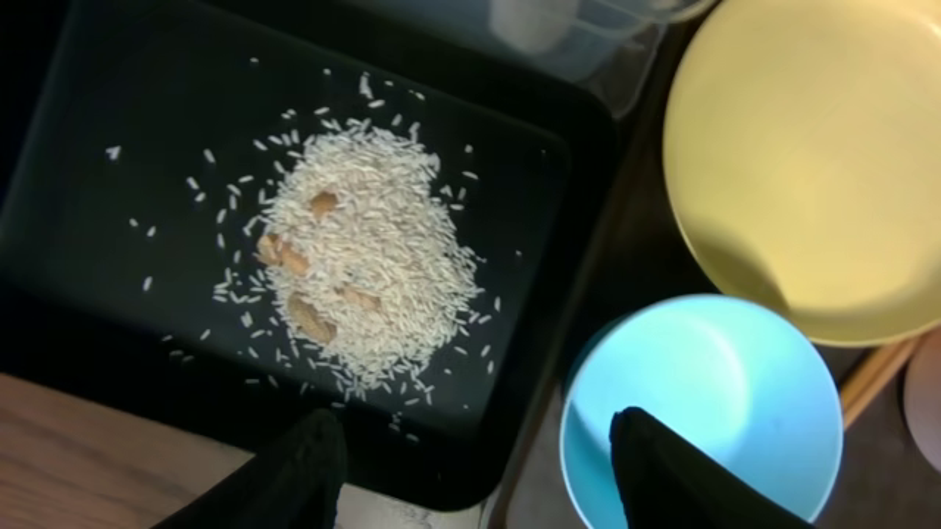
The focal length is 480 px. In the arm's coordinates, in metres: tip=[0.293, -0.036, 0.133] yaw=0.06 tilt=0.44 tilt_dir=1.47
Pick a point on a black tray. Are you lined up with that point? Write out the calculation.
Black tray: pixel (158, 88)
Where the gripper would land: (451, 328)
Error right in the picture ~ -0.139 m
Error up in the picture ~ 0.113 m
Picture right, in the arm's axes = (cos(yaw), sin(yaw)) = (cos(0.06), sin(0.06)) = (0.998, 0.060)
Picture up, in the arm's axes = (-sin(yaw), cos(yaw)) = (-0.060, 0.998)
Move = error right * picture right + error up * picture up = -0.139 * (0.998, 0.060) + 0.113 * (-0.060, 0.998) = (-0.146, 0.104) m
Goal = tip + move = (0.293, -0.036) + (-0.146, 0.104) = (0.147, 0.068) m
Distance to move = sqrt((-0.146)**2 + 0.104**2) = 0.179 m
Lined up (within 0.02 m)? 0.179 >= 0.02, so no
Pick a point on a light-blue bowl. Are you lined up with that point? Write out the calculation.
Light-blue bowl: pixel (703, 360)
Where the gripper would land: (451, 328)
Error right in the picture ~ 0.126 m
Error up in the picture ~ -0.016 m
Picture right, in the arm's axes = (cos(yaw), sin(yaw)) = (cos(0.06), sin(0.06)) = (0.998, 0.060)
Picture up, in the arm's axes = (-sin(yaw), cos(yaw)) = (-0.060, 0.998)
Move = error right * picture right + error up * picture up = 0.126 * (0.998, 0.060) + (-0.016) * (-0.060, 0.998) = (0.127, -0.008) m
Goal = tip + move = (0.293, -0.036) + (0.127, -0.008) = (0.420, -0.044) m
Distance to move = sqrt(0.127**2 + (-0.008)**2) = 0.127 m
Lined up (within 0.02 m)? 0.127 >= 0.02, so no
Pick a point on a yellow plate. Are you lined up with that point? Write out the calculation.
Yellow plate: pixel (802, 134)
Where the gripper would land: (451, 328)
Error right in the picture ~ 0.175 m
Error up in the picture ~ 0.098 m
Picture right, in the arm's axes = (cos(yaw), sin(yaw)) = (cos(0.06), sin(0.06)) = (0.998, 0.060)
Picture up, in the arm's axes = (-sin(yaw), cos(yaw)) = (-0.060, 0.998)
Move = error right * picture right + error up * picture up = 0.175 * (0.998, 0.060) + 0.098 * (-0.060, 0.998) = (0.169, 0.108) m
Goal = tip + move = (0.293, -0.036) + (0.169, 0.108) = (0.462, 0.072) m
Distance to move = sqrt(0.169**2 + 0.108**2) = 0.201 m
Lined up (within 0.02 m)? 0.201 >= 0.02, so no
